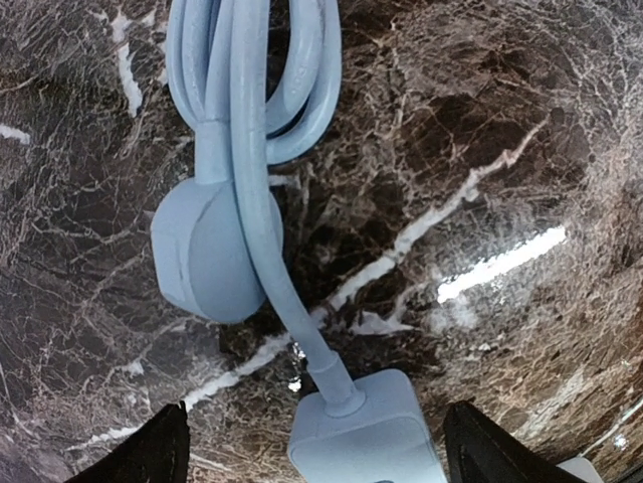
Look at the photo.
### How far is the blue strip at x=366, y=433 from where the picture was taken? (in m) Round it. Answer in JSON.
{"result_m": 0.09}

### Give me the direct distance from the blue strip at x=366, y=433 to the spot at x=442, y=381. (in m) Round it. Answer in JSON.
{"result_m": 0.04}

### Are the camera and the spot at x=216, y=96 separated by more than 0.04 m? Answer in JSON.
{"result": true}

